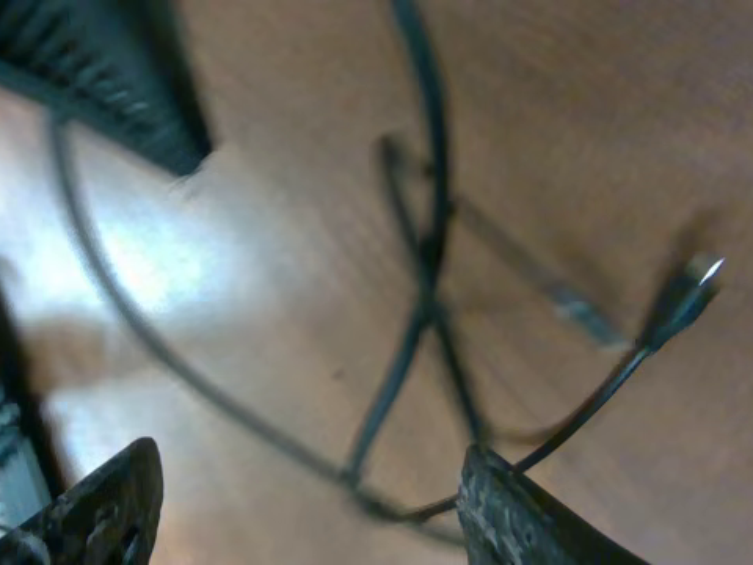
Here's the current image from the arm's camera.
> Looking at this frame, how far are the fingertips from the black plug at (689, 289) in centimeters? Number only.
24.2
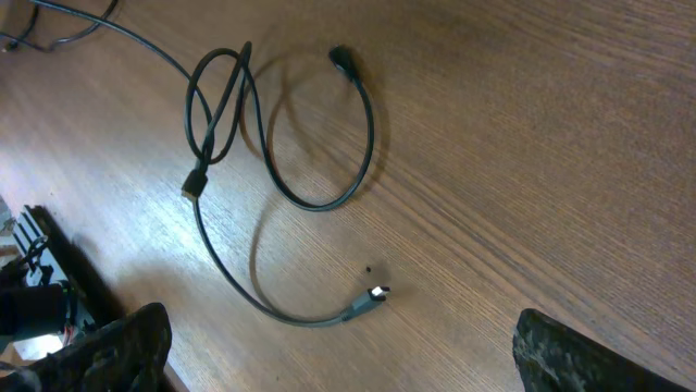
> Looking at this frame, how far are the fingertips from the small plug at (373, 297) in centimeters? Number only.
21.1
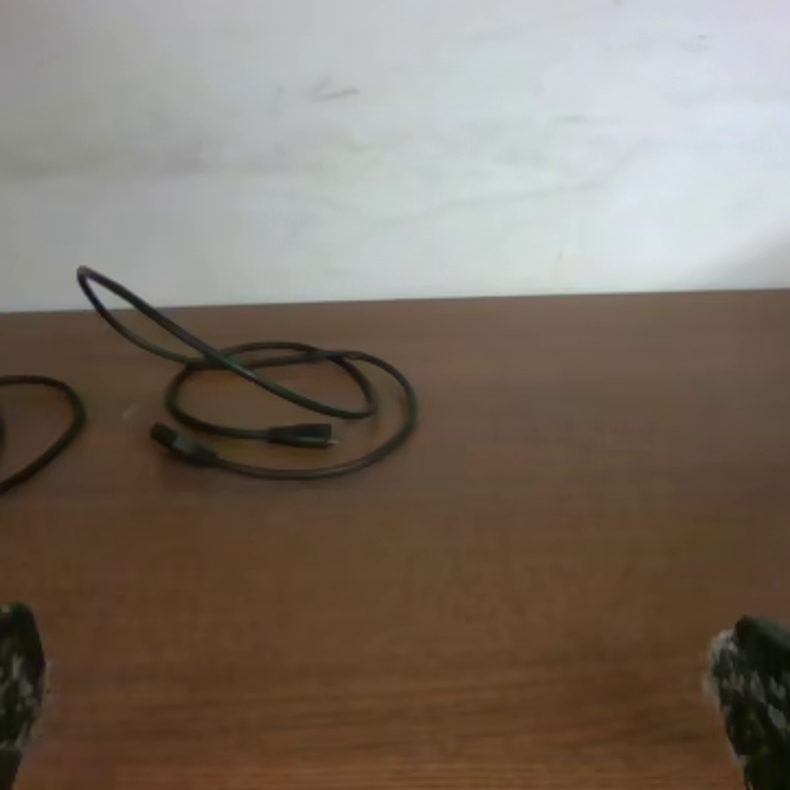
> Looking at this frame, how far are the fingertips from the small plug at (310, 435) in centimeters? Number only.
34.9
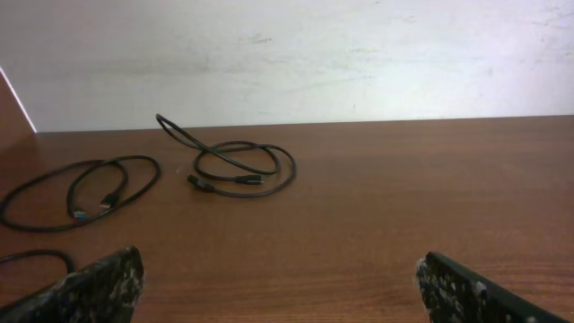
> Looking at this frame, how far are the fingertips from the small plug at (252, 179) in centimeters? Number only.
35.1
